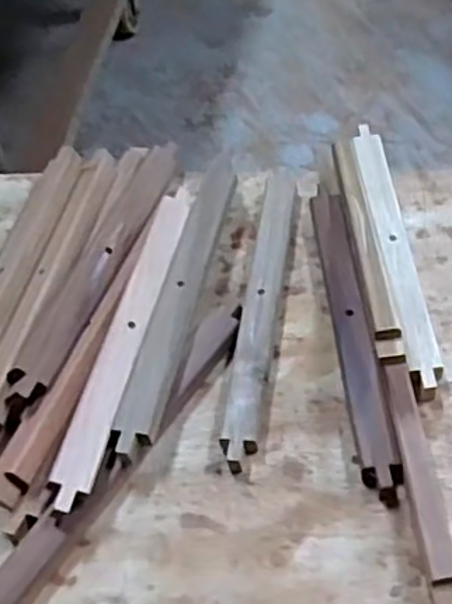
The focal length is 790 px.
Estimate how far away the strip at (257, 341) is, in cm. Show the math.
Opposite edges: (282, 170), (232, 474)
Physical size: about 27.0 cm
Size in pixels = sqrt((282 - 232)^2 + (474 - 170)^2) = 308 px
Distance from the camera = focal length * physical size / size in pixels = 790 * 27.0 / 308 = 69.3 cm
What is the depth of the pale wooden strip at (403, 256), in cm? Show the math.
Opposite edges: (362, 124), (432, 389)
Physical size: about 24.6 cm
Size in pixels = sqrt((432 - 362)^2 + (389 - 124)^2) = 274 px
Distance from the camera = focal length * physical size / size in pixels = 790 * 24.6 / 274 = 70.9 cm
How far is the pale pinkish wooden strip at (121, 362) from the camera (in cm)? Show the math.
Opposite edges: (181, 184), (59, 512)
Physical size: about 28.4 cm
Size in pixels = sqrt((181 - 59)^2 + (512 - 184)^2) = 350 px
Distance from the camera = focal length * physical size / size in pixels = 790 * 28.4 / 350 = 64.1 cm
